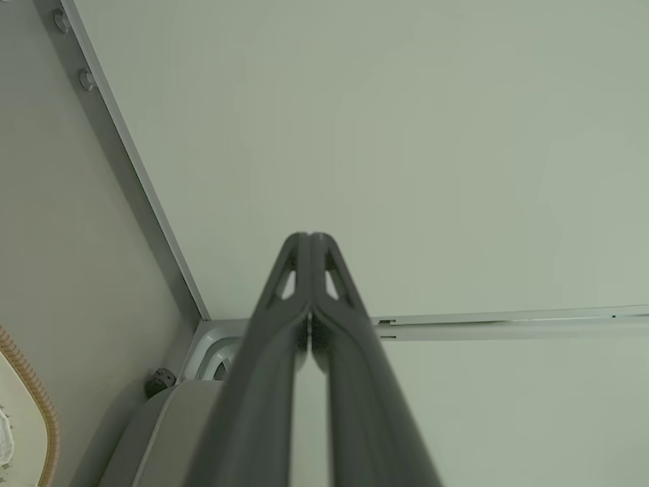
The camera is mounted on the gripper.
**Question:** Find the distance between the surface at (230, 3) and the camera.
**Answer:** 546 mm

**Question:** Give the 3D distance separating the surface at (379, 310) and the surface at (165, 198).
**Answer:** 488 mm

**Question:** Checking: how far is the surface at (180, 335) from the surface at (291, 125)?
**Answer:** 598 mm

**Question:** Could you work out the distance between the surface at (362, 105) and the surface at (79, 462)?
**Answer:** 711 mm

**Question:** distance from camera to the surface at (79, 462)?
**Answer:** 642 mm

